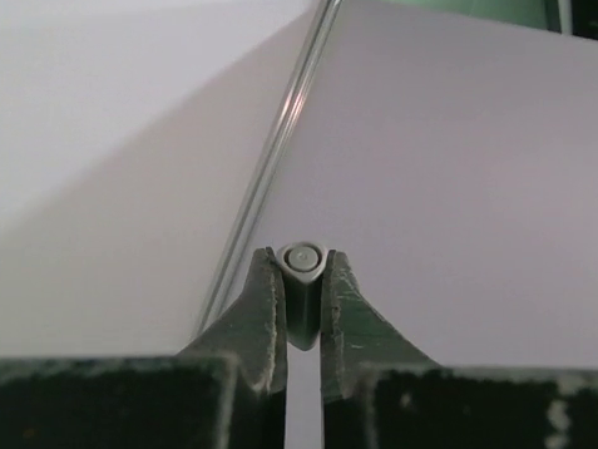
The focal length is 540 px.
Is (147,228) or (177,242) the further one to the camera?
(177,242)

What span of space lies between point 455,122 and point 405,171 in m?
0.117

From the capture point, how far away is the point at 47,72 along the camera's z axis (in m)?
0.581

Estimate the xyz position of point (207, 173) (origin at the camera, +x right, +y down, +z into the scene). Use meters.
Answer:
(-0.145, -0.082, 0.861)

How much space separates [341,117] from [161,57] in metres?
0.363

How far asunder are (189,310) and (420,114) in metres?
0.516

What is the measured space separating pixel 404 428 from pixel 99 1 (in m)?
0.673

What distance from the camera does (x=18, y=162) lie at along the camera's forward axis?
1.930 ft

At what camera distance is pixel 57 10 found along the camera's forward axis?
22.32 inches

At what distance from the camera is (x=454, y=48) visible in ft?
3.015

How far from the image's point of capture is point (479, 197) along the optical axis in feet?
2.741

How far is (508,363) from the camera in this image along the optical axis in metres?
0.758

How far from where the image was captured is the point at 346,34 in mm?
1006

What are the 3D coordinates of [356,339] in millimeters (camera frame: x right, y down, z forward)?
(9, 18, 86)

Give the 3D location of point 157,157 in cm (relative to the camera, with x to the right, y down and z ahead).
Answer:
(-19.8, -9.5, 75.8)

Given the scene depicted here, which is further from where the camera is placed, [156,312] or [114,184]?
[156,312]

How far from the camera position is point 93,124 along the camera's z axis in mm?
654

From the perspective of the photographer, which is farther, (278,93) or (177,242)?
(278,93)

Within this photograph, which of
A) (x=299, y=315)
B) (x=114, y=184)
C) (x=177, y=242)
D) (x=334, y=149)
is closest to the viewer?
(x=299, y=315)

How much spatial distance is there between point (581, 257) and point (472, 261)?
0.497 feet

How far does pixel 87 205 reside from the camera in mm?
682

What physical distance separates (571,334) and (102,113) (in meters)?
0.684

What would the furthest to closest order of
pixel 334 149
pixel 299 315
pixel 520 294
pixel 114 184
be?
pixel 334 149, pixel 520 294, pixel 114 184, pixel 299 315
